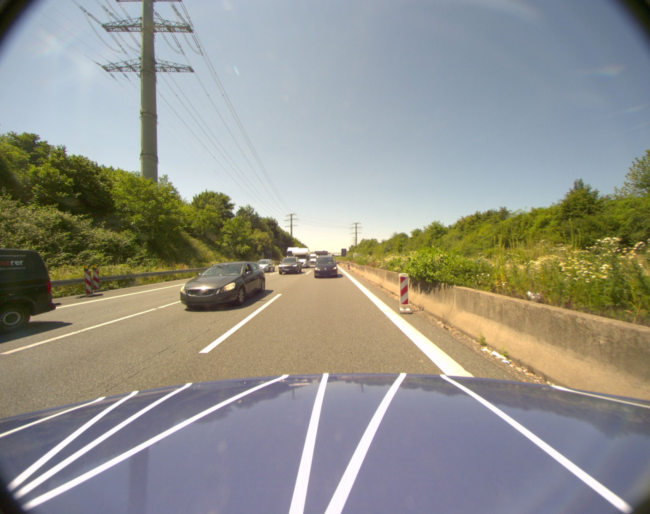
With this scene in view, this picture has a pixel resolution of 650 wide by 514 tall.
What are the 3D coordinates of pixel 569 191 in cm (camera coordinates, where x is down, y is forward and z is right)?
(-815, 2753, 2936)

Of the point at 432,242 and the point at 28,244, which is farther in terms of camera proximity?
the point at 432,242

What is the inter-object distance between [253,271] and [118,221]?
75.9 ft

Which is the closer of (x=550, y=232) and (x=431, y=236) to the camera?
(x=550, y=232)

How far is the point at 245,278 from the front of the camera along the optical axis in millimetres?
8052

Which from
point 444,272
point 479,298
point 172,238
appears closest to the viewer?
point 479,298

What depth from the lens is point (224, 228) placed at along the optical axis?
140ft

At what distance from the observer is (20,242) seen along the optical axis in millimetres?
12594

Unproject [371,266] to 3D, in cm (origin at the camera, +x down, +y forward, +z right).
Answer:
(46, 1513, 296)

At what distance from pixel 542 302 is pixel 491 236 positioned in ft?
133

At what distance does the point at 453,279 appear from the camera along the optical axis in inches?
210

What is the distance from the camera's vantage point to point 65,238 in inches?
590

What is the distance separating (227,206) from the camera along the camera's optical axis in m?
51.4

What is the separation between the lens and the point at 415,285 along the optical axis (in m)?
7.06

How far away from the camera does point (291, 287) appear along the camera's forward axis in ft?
42.6

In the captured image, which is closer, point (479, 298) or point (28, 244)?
point (479, 298)

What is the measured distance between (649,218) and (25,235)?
45330mm

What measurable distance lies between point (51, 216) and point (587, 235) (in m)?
43.3

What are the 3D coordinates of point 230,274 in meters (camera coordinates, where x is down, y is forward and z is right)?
(0.64, 10.05, -4.23)

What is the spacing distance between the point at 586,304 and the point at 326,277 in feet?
50.8

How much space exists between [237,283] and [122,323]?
3.11 metres

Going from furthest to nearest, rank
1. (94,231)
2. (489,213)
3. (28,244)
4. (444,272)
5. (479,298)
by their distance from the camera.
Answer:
(489,213) > (94,231) > (28,244) > (444,272) > (479,298)

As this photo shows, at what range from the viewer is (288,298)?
9550 millimetres
